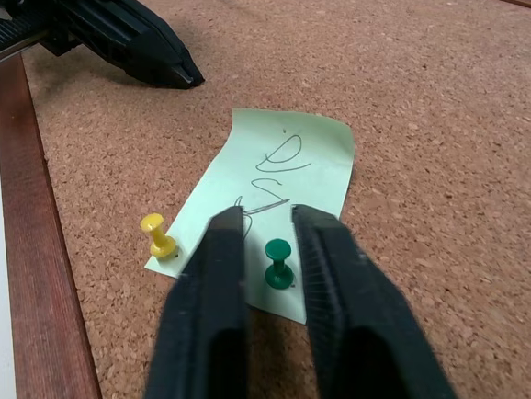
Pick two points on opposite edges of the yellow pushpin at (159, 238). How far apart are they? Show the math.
Actual span ≈ 1.4 cm
Opposite edges: (150, 214), (167, 257)
Span in pixels = √((167 − 150)² + (257 − 214)²) = 46 px
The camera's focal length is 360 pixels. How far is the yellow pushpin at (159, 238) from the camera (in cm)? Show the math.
Distance = focal length × actual span / span in pixels = 360 × 1.4 / 46 = 11.0 cm
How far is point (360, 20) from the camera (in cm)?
21.0
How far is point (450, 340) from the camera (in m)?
0.08
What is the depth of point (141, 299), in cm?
10.1
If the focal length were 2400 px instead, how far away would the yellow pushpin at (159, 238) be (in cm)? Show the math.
Distance = focal length × actual span / span in pixels = 2400 × 1.4 / 46 = 73.0 cm
